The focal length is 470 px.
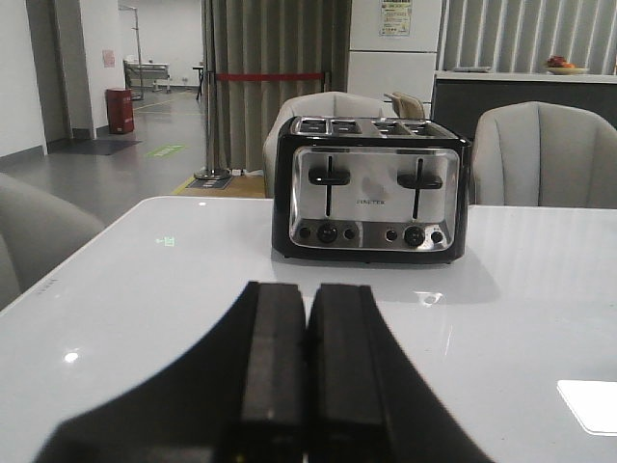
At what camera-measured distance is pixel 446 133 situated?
65.8cm

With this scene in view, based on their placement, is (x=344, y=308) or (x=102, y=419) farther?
(x=344, y=308)

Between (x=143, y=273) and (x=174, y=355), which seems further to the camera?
(x=143, y=273)

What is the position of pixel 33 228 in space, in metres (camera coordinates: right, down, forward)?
(-0.411, 0.027, 0.710)

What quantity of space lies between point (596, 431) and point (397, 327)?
0.630ft

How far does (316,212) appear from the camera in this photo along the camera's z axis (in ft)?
2.06

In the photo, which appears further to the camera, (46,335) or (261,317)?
(46,335)

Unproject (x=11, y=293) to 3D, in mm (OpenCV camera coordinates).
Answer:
(-426, 120, 681)

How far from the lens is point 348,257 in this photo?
636 millimetres

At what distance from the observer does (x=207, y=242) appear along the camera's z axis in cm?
72.2

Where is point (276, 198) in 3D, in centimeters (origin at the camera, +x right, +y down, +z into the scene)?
(-4.4, -1.6, 63.2)

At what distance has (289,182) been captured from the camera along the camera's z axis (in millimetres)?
619

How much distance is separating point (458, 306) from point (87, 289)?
0.44m

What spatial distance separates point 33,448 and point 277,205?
376 mm

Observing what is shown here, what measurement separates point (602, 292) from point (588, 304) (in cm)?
4.8

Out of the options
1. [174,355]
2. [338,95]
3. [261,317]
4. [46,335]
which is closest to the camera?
[261,317]

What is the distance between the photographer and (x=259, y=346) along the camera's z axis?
88mm

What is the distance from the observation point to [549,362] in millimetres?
452

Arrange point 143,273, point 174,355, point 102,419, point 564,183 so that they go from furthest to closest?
1. point 564,183
2. point 143,273
3. point 174,355
4. point 102,419

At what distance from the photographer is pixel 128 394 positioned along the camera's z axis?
0.07 meters

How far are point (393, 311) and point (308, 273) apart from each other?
133 millimetres

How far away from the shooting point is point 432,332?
1.624 feet

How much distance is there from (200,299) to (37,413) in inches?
8.13
